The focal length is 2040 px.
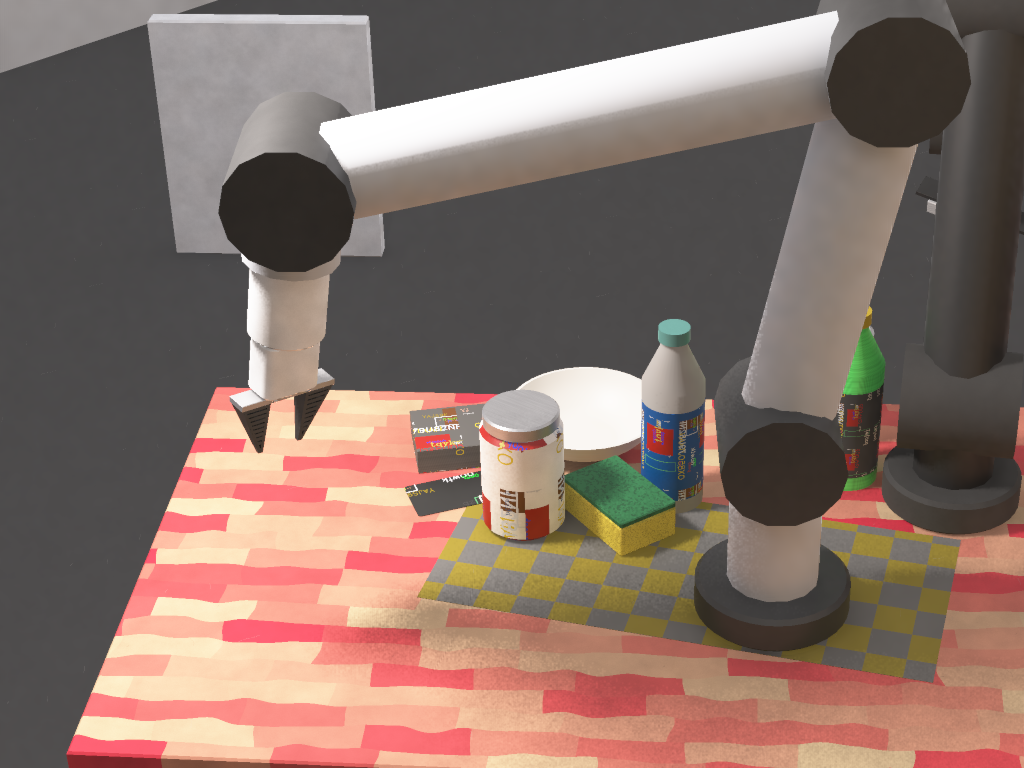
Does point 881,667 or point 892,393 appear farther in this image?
point 892,393

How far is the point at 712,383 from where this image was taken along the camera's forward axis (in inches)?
145.61

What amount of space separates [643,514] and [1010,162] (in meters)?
0.463

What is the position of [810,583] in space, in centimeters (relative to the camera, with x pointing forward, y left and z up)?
(180.0, -26.4, -17.6)

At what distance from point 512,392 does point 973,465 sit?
1.443 feet

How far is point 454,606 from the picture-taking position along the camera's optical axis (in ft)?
6.096

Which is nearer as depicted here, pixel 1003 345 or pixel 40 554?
pixel 1003 345

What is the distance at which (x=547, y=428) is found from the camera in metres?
1.882

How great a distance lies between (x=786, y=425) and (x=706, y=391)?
2004mm

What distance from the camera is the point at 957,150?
1838mm

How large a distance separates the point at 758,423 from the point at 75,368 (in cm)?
235.5

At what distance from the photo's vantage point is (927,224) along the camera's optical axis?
4.205 meters

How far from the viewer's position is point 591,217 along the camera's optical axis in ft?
14.024

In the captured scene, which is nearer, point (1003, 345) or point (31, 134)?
point (1003, 345)

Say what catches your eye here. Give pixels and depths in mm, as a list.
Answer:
- box (446, 438): 2046 mm
- bottle (674, 418): 1914 mm

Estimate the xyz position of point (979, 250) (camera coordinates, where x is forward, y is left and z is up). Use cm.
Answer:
(184.8, -42.4, 12.1)

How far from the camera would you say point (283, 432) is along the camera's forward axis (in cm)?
211.6

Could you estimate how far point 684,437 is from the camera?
1.927 metres
